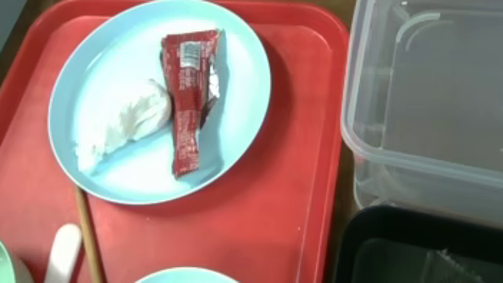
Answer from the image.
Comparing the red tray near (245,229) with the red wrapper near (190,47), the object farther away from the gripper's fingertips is the red wrapper.
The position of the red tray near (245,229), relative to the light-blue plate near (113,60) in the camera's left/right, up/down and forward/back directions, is 4.2 in right, 4.9 in down and 3.7 in back.
